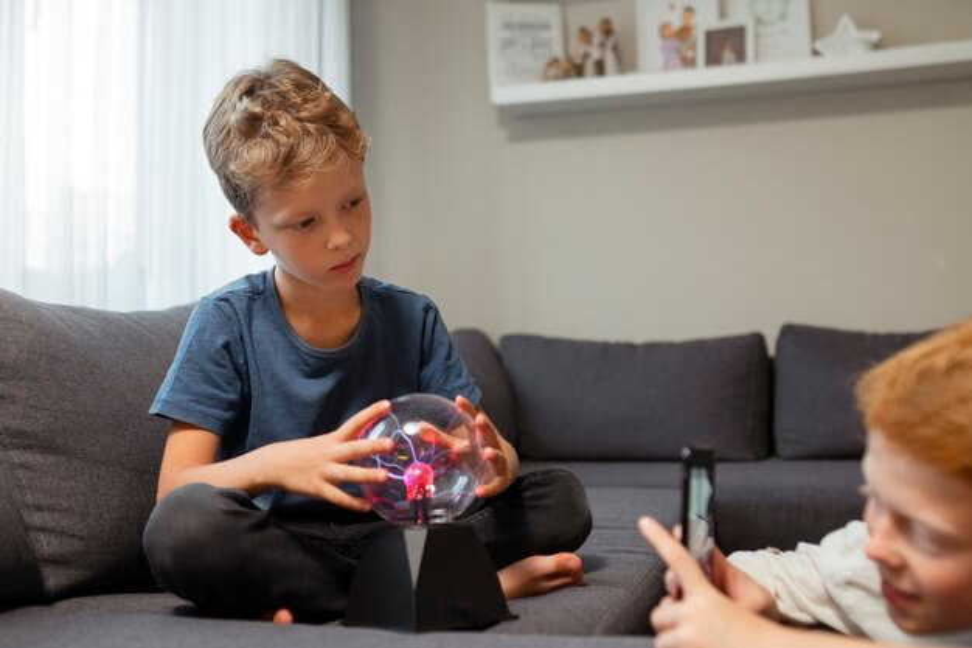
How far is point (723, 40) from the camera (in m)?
3.75
